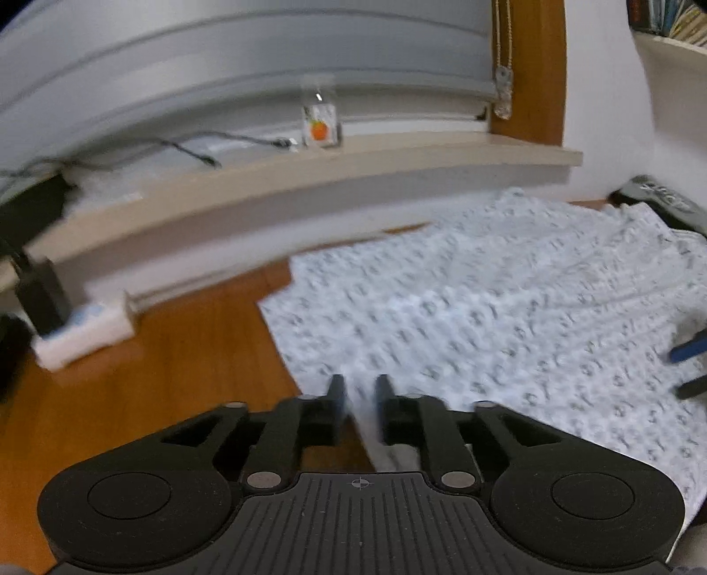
**Would you say the white power strip at 84,336 sits under 400 mm away from the camera?
[A] No [B] Yes**
B

**How big is the depth gap between the long beige sill at 353,161 and the white garment at 508,310?
[A] 74 mm [B] 104 mm [C] 52 mm**
C

**Is pixel 431,235 nearer the camera than pixel 257,519, or is it the reverse?
[A] pixel 257,519 [B] pixel 431,235**
A

**Depth ordering question: pixel 144,332 in front of pixel 299,116 relative to the camera?
[A] No [B] Yes**
B

**quick check: the orange label at 321,126 or pixel 349,480 closer to cam?
[A] pixel 349,480 [B] the orange label at 321,126**
A

